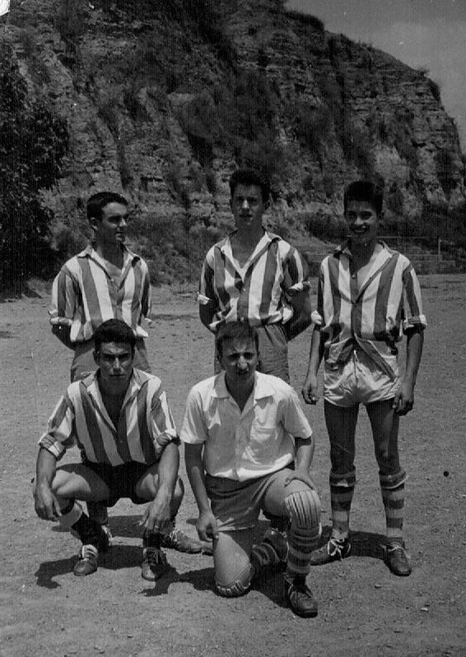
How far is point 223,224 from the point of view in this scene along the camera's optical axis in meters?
25.6

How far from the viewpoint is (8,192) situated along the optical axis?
17.8 m

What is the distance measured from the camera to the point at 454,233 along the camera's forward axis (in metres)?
34.2

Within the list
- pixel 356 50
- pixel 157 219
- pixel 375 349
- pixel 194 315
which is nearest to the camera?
pixel 375 349

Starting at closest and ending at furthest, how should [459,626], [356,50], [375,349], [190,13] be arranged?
[459,626]
[375,349]
[190,13]
[356,50]

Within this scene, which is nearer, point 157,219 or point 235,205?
point 235,205

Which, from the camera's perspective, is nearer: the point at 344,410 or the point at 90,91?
the point at 344,410

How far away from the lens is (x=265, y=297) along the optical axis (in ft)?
14.9

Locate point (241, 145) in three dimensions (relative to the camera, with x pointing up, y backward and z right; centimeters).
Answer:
(595, -2817, 28)

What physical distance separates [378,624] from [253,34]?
31327 mm

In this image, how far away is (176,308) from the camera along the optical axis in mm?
17516

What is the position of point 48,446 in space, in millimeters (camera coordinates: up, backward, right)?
(-552, -4059, -867)

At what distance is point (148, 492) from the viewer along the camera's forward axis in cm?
419

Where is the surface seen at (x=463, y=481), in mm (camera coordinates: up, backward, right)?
(-992, -5605, 1491)

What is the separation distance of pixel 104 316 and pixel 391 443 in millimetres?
1658

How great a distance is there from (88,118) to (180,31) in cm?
677

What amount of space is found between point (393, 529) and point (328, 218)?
85.3ft

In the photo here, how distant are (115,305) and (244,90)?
88.7 ft

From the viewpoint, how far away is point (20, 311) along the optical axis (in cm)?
1634

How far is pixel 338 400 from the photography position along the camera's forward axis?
4324 mm

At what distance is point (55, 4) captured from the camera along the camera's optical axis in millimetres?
25578

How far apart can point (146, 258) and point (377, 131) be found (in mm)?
17606

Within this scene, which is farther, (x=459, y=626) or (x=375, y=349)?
(x=375, y=349)
